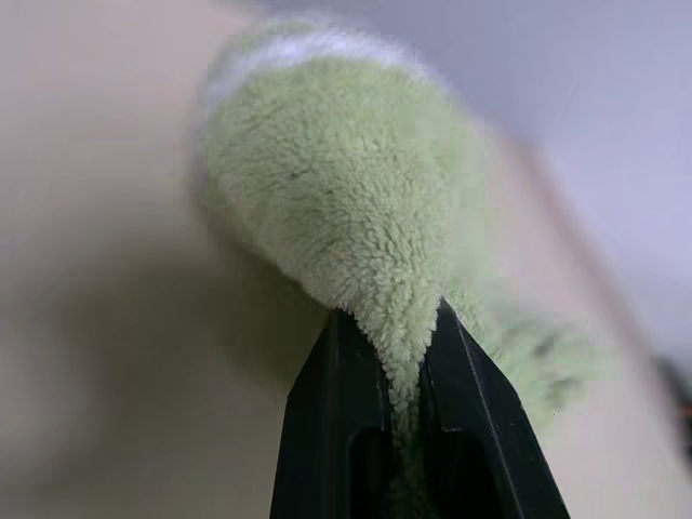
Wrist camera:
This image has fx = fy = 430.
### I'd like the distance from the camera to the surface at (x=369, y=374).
6.6 centimeters

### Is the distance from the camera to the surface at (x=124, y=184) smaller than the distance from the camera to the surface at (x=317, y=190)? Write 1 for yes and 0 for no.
0

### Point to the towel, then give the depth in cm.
(x=346, y=207), 7.6 centimeters

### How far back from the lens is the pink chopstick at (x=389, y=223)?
I can't spot any pink chopstick.

